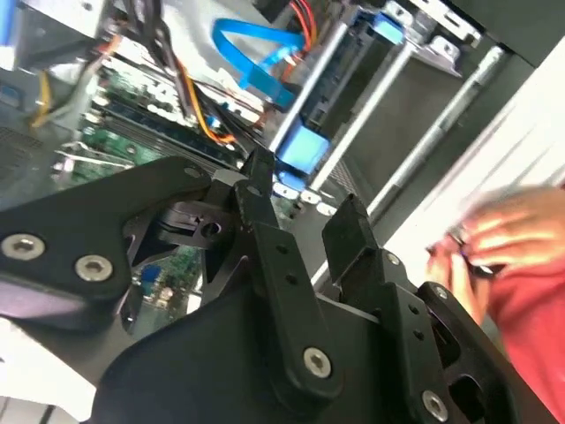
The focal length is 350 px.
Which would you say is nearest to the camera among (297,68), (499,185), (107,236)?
(107,236)

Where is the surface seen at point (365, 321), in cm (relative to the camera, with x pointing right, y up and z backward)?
(2.2, -2.9, -9.1)

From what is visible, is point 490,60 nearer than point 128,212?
No

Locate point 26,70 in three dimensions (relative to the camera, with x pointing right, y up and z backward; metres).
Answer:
(-0.144, 0.079, -0.196)

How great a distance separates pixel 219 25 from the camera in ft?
0.678

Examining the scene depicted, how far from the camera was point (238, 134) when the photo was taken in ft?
0.984

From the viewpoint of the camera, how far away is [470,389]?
0.313 ft

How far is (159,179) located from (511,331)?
754mm

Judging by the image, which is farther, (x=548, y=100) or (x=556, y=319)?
(x=556, y=319)

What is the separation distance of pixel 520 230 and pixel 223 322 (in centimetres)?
44.9

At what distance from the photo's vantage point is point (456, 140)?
213 millimetres

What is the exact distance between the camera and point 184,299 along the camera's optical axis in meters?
0.400

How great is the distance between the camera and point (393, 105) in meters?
0.314

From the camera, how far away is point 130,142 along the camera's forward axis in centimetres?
36.0

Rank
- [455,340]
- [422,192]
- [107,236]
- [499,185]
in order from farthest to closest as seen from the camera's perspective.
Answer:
[499,185]
[422,192]
[455,340]
[107,236]

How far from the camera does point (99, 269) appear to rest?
0.067m

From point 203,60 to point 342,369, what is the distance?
1.108ft

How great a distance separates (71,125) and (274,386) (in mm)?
380

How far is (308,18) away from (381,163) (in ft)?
0.412

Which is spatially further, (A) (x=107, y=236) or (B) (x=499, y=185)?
(B) (x=499, y=185)

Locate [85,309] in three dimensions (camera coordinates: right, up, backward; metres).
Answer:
(-0.035, -0.018, -0.062)

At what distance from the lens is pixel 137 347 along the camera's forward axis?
6.1 cm

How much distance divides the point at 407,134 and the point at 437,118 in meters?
0.054
